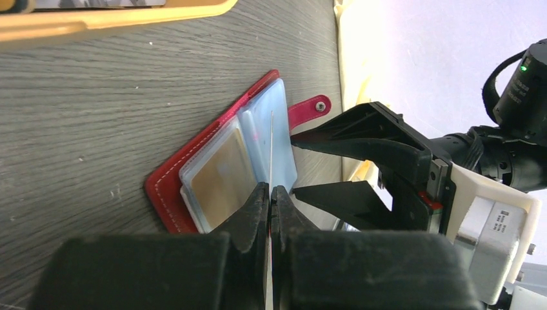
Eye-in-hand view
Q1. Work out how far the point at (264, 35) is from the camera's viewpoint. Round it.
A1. Roughly 9 inches.

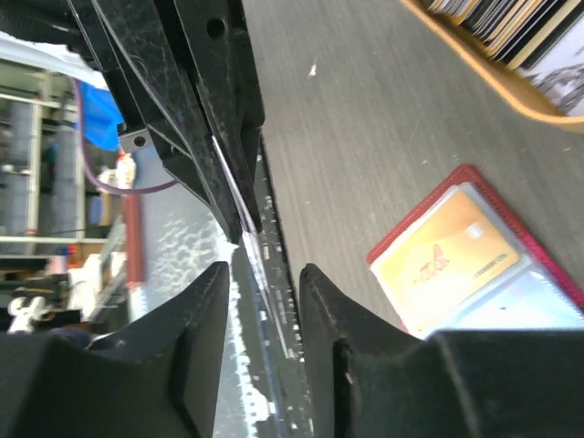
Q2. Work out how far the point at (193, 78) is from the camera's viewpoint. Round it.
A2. Roughly 6 inches.

